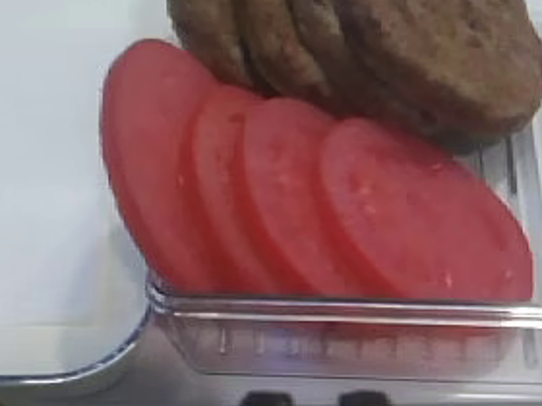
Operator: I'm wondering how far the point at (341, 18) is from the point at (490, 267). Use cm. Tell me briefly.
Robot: Measured point to point, the point at (490, 267) and the point at (341, 18) are 9.4cm apart.
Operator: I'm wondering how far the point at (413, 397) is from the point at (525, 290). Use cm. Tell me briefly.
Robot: Measured point to point, the point at (525, 290) and the point at (413, 397) are 4.9cm apart.
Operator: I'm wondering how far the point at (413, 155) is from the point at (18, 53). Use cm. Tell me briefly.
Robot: Measured point to point, the point at (18, 53) and the point at (413, 155) are 17.3cm apart.
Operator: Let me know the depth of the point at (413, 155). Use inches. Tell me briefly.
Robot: Relative to the camera, the point at (413, 155) sits at a depth of 12.5in.
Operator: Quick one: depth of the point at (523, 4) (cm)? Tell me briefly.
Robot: The range from the camera to the point at (523, 4) is 35.9cm.
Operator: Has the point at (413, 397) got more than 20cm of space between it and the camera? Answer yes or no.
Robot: Yes.
